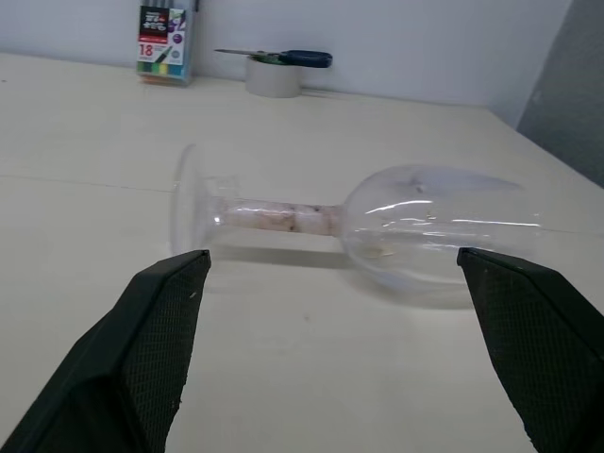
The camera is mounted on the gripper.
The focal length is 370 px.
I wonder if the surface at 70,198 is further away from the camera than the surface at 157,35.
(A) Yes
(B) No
(B)
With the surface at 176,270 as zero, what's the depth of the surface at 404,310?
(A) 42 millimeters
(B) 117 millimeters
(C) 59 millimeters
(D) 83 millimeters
(B)
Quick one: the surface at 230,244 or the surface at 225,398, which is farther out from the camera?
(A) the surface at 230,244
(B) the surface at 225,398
(A)
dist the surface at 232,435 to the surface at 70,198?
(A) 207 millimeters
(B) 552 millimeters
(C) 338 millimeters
(A)
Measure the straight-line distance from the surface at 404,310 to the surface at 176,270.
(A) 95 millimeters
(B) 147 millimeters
(B)
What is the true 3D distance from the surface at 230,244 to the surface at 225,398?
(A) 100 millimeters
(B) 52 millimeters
(A)
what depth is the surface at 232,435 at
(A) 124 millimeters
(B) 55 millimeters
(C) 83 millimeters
(A)
